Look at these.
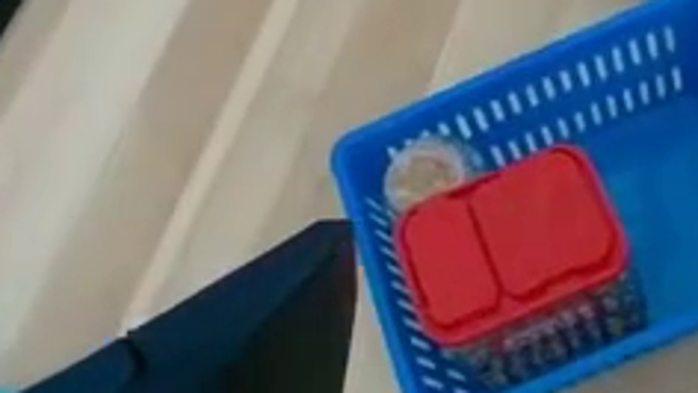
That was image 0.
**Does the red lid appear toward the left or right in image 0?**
right

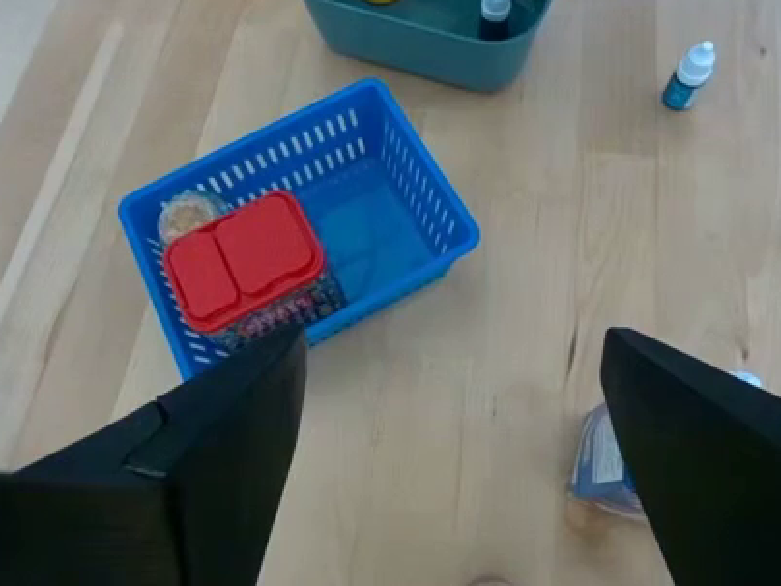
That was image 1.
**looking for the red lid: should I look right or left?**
left

